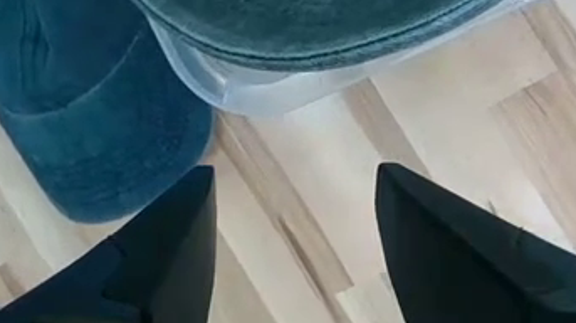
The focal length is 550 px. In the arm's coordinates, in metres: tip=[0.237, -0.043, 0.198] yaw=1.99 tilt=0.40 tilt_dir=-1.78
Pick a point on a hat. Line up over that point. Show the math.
Hat: pixel (15, 12)
Spot straight below the gripper: (398, 93)
Error right in the image ≈ -0.194 m
Error up in the image ≈ 0.044 m
Image right, in the arm's axes = (cos(yaw), sin(yaw)) = (cos(1.99), sin(1.99)) = (-0.407, 0.913)
Image up, in the arm's axes = (-sin(yaw), cos(yaw)) = (-0.913, -0.407)
Move = error right × image right + error up × image up = -0.194 × (-0.407, 0.913) + 0.044 × (-0.913, -0.407) = (0.039, -0.195) m
Target = tip + move = (0.237, -0.043) + (0.039, -0.195) = (0.276, -0.238) m
Length of the move = √(0.039² + (-0.195)²) = 0.199 m
Already lined up (within 0.02 m)? 0.199 ≥ 0.02, so no
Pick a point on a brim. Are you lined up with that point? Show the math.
Brim: pixel (109, 148)
Spot straight below the gripper: (398, 93)
Error right in the image ≈ -0.162 m
Error up in the image ≈ -0.035 m
Image right, in the arm's axes = (cos(yaw), sin(yaw)) = (cos(1.99), sin(1.99)) = (-0.407, 0.913)
Image up, in the arm's axes = (-sin(yaw), cos(yaw)) = (-0.913, -0.407)
Move = error right × image right + error up × image up = -0.162 × (-0.407, 0.913) + (-0.035) × (-0.913, -0.407) = (0.098, -0.134) m
Target = tip + move = (0.237, -0.043) + (0.098, -0.134) = (0.335, -0.177) m
Length of the move = √(0.098² + (-0.134)²) = 0.166 m
Lined up (within 0.02 m)? 0.166 ≥ 0.02, so no
